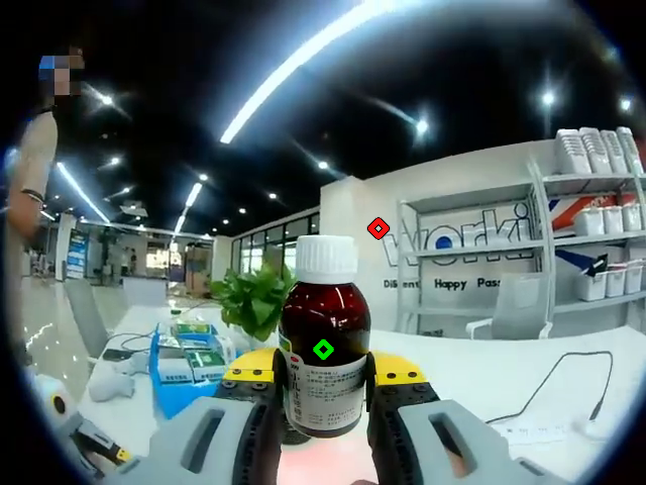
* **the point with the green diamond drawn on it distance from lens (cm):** 8
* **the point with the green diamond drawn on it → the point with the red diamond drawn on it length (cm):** 303
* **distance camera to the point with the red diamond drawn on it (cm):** 302
